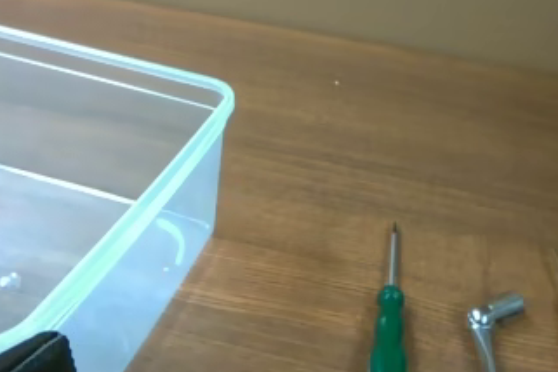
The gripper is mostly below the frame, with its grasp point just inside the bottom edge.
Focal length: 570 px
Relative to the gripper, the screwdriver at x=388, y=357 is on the right.
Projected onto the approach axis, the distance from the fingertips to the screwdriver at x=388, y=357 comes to 14 centimetres.
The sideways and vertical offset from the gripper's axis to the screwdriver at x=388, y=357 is 2 centimetres to the right and 13 centimetres down.
